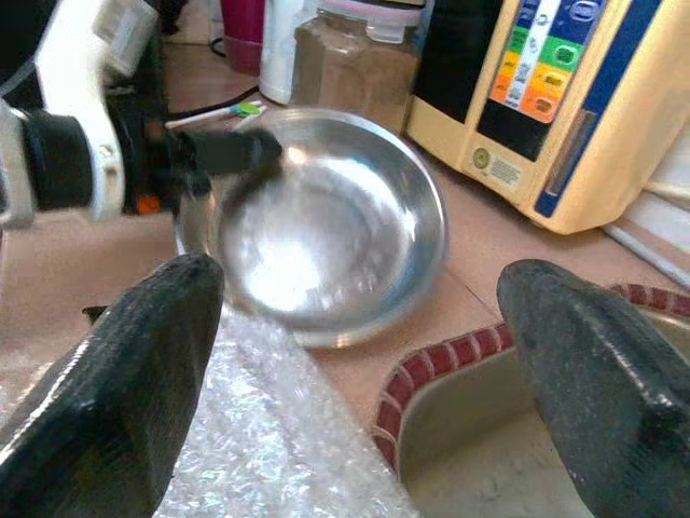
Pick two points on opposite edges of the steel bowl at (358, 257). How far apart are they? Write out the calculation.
Real span: about 12.9 cm
Endpoints: (264, 179), (415, 305)
Span in pixels = sqrt((415 - 264)^2 + (305 - 179)^2) = 197 px
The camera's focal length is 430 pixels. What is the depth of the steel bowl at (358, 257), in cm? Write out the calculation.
Depth = focal length * real span / span in pixels = 430 * 12.9 / 197 = 28.2 cm
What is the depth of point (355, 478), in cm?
15.9
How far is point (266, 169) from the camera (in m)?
0.290
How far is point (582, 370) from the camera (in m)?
0.069
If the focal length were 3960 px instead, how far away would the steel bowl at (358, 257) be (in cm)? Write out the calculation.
Depth = focal length * real span / span in pixels = 3960 * 12.9 / 197 = 259.3 cm
